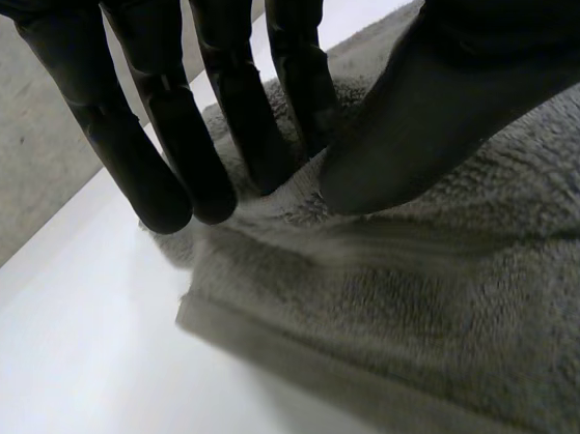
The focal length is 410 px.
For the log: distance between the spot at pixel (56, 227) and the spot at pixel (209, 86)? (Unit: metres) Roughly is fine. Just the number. 0.30
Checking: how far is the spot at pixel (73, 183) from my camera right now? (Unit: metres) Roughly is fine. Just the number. 0.60
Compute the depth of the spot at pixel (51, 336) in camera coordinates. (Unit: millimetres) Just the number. 351
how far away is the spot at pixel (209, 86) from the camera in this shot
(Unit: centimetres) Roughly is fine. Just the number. 61
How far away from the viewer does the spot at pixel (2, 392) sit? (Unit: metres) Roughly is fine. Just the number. 0.33
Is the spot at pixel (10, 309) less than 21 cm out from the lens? Nope
